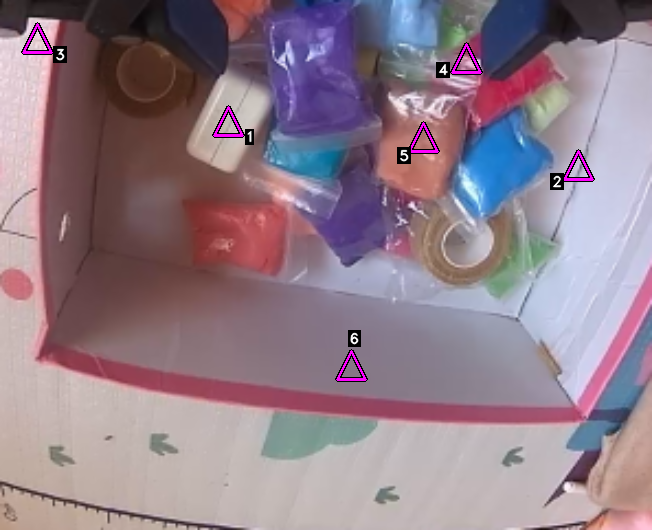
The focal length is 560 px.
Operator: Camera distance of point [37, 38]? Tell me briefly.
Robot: Depth: 9.9 inches.
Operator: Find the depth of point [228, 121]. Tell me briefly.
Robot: Roughly 9.4 inches from the viewpoint.
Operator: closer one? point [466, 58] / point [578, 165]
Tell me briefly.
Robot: Point [466, 58], I think.
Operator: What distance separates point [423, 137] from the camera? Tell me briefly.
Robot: Roughly 9.7 inches.
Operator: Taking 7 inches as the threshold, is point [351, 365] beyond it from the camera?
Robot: yes
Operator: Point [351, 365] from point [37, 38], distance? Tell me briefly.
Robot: Close to 9.4 inches.
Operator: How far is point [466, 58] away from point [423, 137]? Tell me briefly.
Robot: Close to 1.6 inches.
